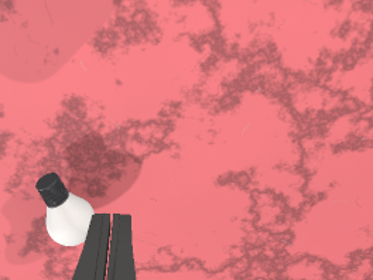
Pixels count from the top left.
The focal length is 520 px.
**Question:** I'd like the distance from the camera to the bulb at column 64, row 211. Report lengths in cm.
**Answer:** Looks like 24.3 centimeters.

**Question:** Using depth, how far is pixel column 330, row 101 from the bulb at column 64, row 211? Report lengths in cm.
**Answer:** Around 13.3 centimeters.

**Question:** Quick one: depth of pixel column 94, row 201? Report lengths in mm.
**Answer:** The depth is 265 millimeters.

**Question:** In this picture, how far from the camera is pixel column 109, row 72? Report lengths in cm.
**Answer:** Looks like 22.6 centimeters.

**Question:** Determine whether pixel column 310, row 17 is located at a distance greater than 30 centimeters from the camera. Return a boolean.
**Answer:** False

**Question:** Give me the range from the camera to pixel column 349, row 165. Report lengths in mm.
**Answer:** Around 264 millimeters.

